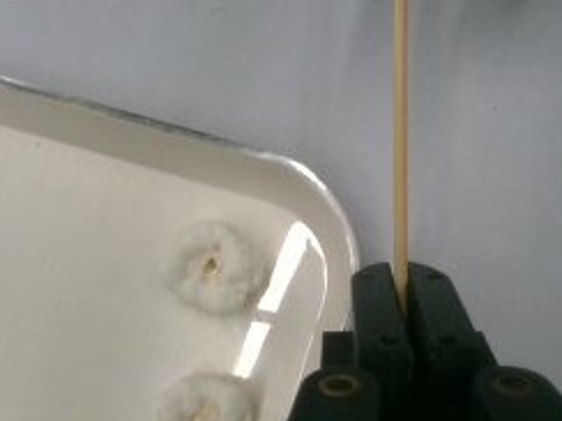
Q1. The puff at (215, 265) width?
A1. Side to side, the width of the puff at (215, 265) is about 0.9 inches.

Q2. Find the distance between the puff at (215, 265) and the camera.
A2. The puff at (215, 265) appears at a camera distance of 5.0 inches.

